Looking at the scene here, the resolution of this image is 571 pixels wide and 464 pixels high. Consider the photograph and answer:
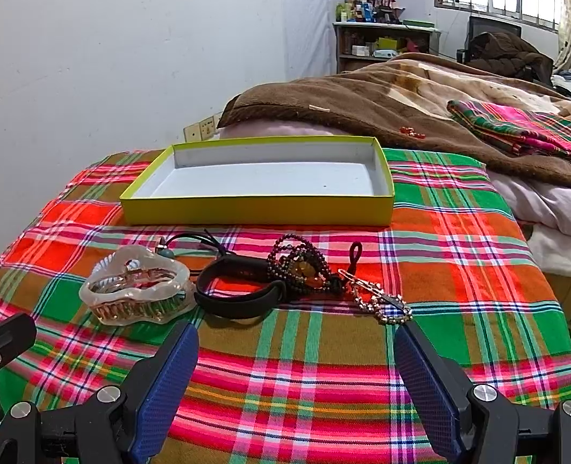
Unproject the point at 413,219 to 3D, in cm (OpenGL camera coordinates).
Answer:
(12.3, 1.2, -30.3)

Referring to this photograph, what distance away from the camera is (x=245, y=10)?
4.346 ft

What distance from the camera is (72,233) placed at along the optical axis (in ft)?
1.07

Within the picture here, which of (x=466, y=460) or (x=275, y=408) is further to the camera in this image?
(x=275, y=408)

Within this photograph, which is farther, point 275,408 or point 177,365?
point 275,408

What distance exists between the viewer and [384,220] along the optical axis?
0.29 meters

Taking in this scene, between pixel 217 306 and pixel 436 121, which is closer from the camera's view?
pixel 217 306

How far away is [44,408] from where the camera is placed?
0.16 metres

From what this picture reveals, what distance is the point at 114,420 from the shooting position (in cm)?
6.5

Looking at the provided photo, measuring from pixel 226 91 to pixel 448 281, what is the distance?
1416 millimetres

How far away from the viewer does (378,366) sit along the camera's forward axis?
0.18 metres

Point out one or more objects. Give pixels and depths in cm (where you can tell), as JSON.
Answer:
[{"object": "brown blanket", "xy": [377, 102], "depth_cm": 67.9}, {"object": "rhinestone clip", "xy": [383, 304], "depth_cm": 22.6}, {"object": "shelf", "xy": [383, 37], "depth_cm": 207.5}, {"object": "folded plaid cloth", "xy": [522, 123]}]

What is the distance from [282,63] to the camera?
169.4cm

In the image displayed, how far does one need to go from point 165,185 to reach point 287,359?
0.30 meters

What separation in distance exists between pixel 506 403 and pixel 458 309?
0.543 ft

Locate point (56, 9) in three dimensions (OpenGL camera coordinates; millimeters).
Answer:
(-690, 672, -643)

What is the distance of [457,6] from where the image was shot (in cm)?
185.6

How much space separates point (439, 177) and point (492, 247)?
142 mm
